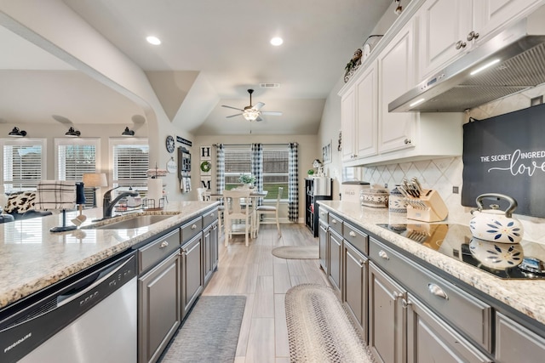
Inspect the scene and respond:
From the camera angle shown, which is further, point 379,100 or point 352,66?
point 352,66

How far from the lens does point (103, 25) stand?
2607 millimetres

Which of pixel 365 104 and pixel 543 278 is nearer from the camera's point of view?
pixel 543 278

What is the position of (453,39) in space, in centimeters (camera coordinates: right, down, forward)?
(93, -73, 116)

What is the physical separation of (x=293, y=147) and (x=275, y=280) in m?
4.14

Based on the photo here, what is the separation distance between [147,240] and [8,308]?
2.25 ft

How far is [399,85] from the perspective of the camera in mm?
1617

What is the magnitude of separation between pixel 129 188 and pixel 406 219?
5.72 metres

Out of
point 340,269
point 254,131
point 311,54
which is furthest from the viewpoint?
point 254,131

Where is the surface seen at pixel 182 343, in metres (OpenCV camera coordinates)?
(-0.66, 1.19, 1.65)

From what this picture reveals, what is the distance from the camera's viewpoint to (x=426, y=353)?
0.92 metres

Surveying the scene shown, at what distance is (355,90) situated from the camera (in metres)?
2.41

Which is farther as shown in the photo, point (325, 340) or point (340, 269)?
point (340, 269)

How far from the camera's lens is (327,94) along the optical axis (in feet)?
15.8

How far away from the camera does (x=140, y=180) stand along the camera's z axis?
542cm

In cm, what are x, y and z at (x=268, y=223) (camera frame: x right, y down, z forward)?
(-10, 110, 596)

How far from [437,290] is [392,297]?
0.36 metres

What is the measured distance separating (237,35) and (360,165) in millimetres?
2166

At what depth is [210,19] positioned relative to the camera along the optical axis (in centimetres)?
249

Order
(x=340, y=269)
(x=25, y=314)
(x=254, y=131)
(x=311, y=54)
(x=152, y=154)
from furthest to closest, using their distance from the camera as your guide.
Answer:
(x=254, y=131), (x=152, y=154), (x=311, y=54), (x=340, y=269), (x=25, y=314)

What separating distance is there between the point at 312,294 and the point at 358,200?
3.74 ft

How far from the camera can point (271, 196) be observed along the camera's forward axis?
6.49 metres

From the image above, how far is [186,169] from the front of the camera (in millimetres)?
5453
